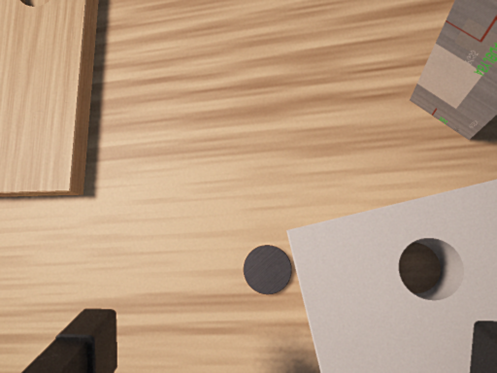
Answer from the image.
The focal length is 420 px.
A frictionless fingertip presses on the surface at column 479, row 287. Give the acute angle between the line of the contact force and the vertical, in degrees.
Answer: 0 degrees
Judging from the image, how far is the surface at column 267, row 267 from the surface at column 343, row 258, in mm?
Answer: 42 mm
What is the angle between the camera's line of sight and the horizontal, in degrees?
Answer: 75 degrees
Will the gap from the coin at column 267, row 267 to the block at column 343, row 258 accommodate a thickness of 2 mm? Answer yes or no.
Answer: Yes
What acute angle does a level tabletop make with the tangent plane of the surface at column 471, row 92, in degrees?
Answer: 90 degrees
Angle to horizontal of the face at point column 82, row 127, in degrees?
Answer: 90 degrees
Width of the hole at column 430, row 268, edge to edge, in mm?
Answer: 20 mm
